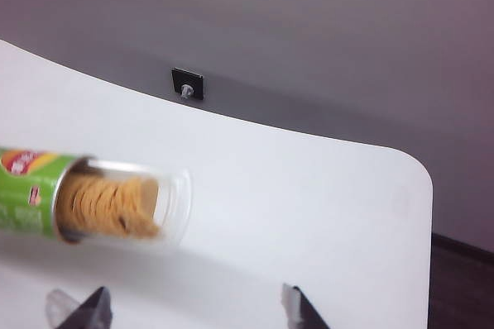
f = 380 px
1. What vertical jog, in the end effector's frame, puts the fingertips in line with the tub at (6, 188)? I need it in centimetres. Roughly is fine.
8 centimetres down
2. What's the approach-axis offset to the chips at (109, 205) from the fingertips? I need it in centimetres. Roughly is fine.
approx. 14 centimetres
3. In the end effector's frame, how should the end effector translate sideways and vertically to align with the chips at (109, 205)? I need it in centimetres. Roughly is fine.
8 centimetres to the left, then 9 centimetres down
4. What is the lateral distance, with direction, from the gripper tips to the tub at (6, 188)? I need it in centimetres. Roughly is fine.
15 centimetres to the left
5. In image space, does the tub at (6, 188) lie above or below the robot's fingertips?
above
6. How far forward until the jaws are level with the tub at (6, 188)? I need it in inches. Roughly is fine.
approx. 6 inches
